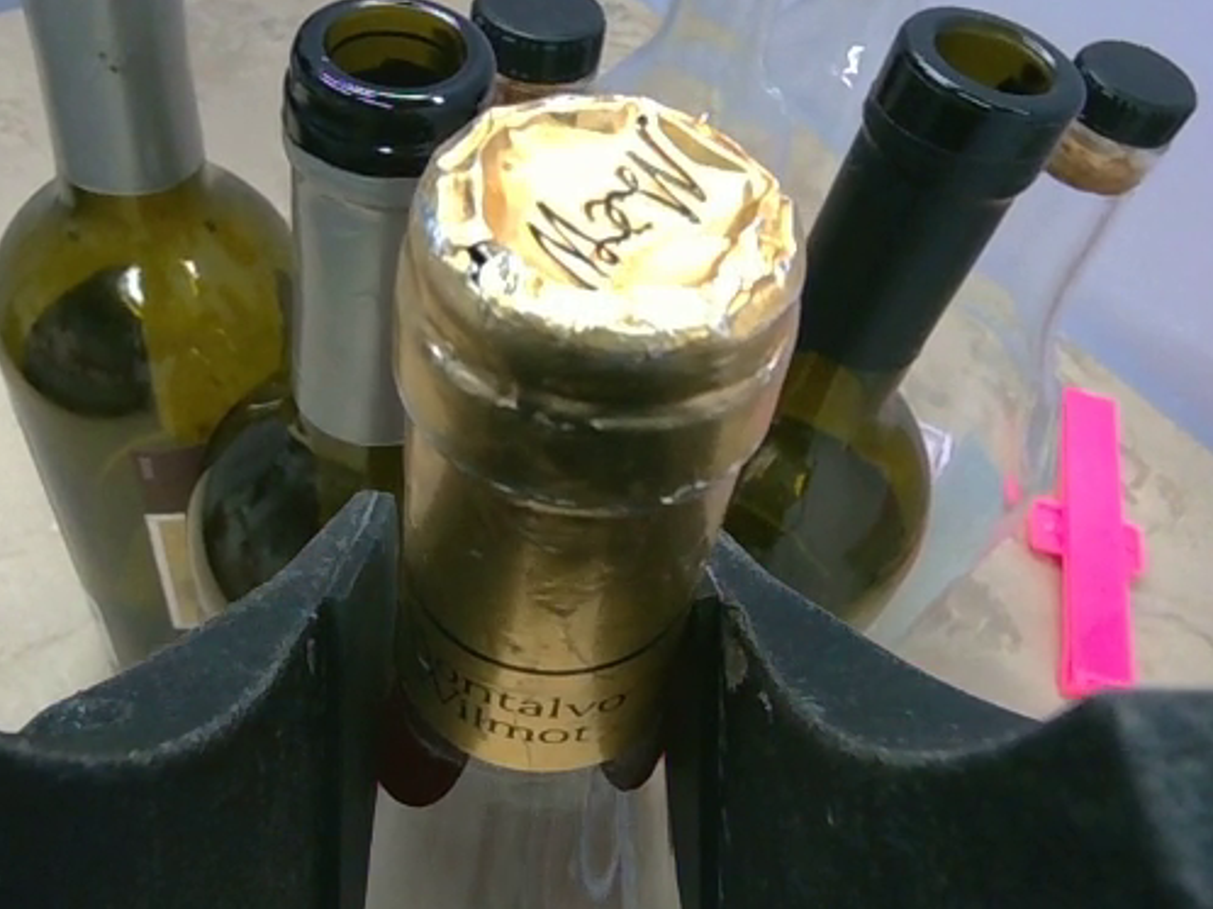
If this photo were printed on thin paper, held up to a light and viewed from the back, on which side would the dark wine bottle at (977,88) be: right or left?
left

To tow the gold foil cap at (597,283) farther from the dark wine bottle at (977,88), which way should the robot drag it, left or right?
left

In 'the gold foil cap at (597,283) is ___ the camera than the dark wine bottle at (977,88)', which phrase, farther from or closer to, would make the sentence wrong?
farther from

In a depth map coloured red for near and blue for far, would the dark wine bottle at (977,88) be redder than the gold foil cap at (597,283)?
no

